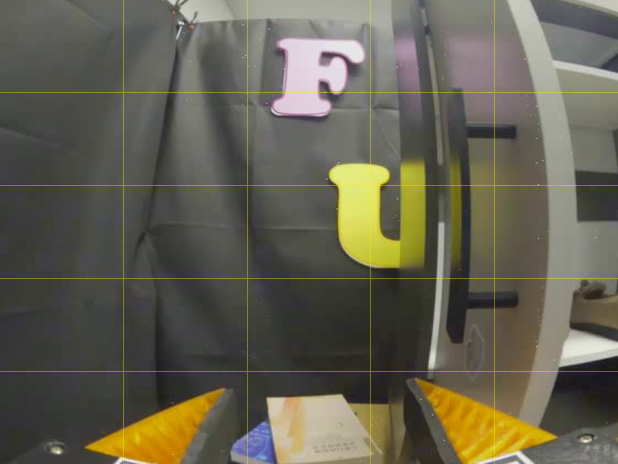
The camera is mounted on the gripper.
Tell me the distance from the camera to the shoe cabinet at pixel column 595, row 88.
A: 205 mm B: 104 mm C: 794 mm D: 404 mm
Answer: D
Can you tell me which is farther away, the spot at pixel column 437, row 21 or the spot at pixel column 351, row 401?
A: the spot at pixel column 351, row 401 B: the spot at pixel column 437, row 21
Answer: A
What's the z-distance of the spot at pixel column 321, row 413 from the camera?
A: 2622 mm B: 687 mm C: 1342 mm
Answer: B
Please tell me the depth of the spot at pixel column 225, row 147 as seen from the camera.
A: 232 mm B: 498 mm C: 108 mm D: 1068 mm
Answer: D
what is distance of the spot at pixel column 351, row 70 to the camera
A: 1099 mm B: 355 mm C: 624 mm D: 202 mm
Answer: A
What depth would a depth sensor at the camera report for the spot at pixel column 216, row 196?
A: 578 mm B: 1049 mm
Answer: B
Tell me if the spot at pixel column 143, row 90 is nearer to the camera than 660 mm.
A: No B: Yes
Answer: A
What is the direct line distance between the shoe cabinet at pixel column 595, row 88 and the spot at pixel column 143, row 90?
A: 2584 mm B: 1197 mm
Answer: B
